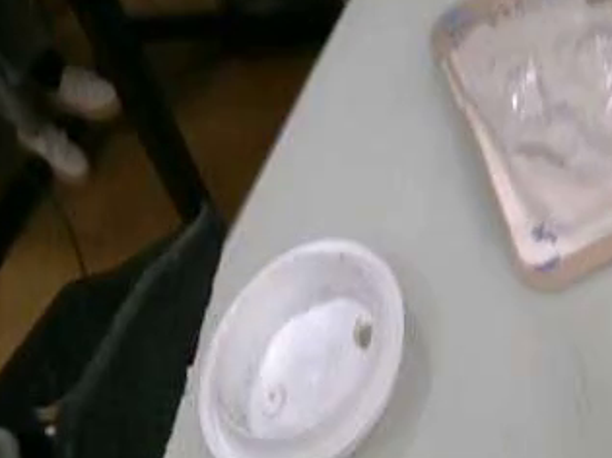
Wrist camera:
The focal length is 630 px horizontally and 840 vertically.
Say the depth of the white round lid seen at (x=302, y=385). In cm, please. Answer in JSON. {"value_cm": 28.9}
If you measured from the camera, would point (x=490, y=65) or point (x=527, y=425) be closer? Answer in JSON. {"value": "point (x=527, y=425)"}
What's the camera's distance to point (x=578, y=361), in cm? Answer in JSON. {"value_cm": 24.1}
